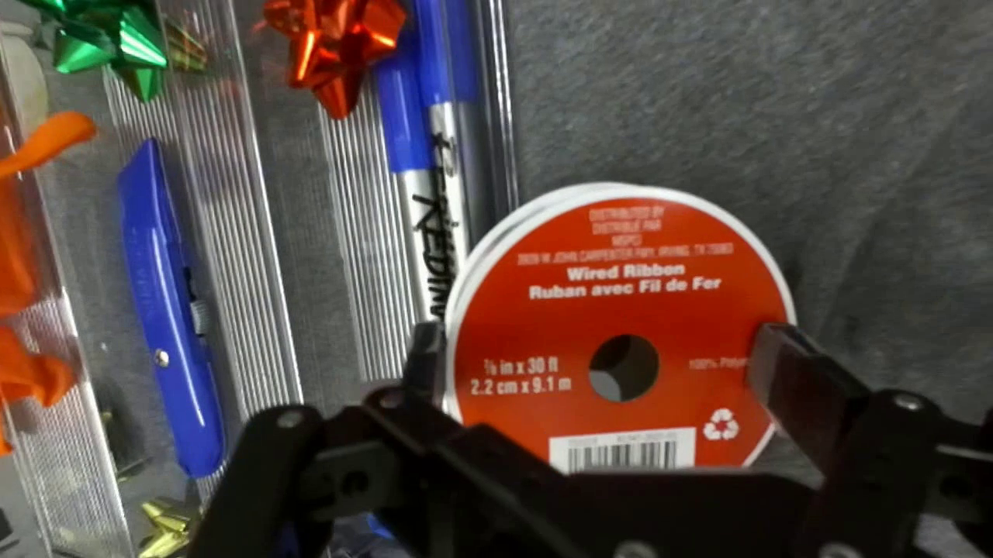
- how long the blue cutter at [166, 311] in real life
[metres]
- 0.133 m
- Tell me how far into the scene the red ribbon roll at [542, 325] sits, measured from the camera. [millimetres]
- 154 mm
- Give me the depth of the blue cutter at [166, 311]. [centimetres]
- 22.2 cm
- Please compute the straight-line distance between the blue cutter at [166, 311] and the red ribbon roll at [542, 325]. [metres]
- 0.157 m
